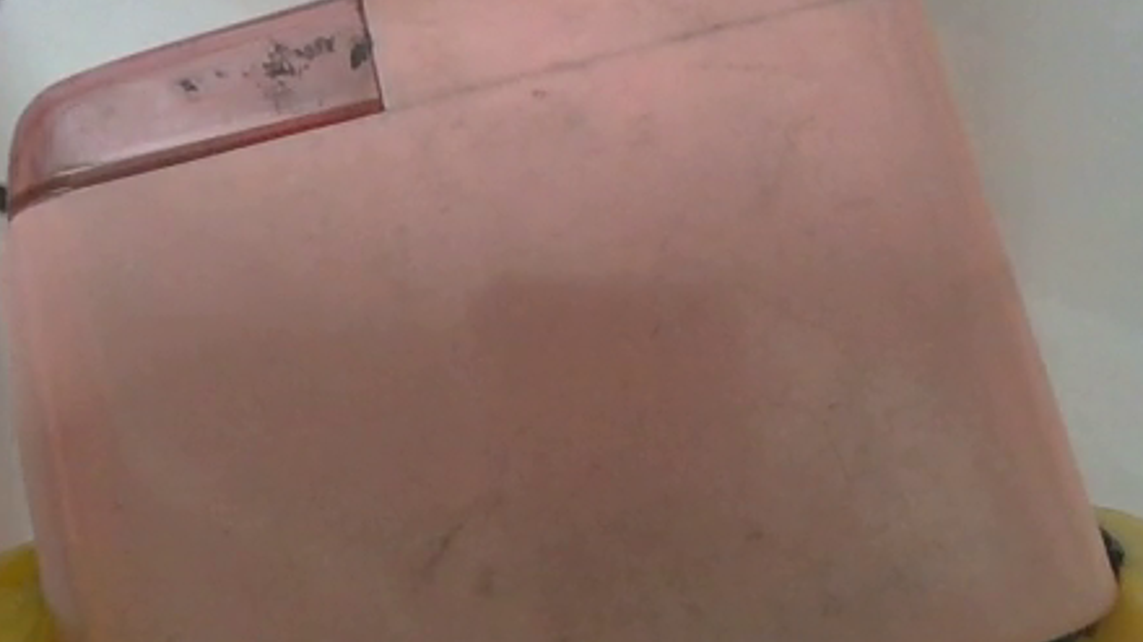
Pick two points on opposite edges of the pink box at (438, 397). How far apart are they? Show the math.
Actual size ≈ 7.6 cm
Opposite edges: (26, 472), (1018, 293)
Size in pixels = sqrt((1018 - 26)^2 + (472 - 293)^2) = 1008 px
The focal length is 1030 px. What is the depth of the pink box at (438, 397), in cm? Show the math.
Depth = focal length * actual size / size in pixels = 1030 * 7.6 / 1008 = 7.8 cm
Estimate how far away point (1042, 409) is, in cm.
7.6
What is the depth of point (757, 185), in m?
0.077
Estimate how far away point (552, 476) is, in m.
0.073
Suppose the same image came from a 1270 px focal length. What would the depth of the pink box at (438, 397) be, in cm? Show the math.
Depth = focal length * actual size / size in pixels = 1270 * 7.6 / 1008 = 9.6 cm
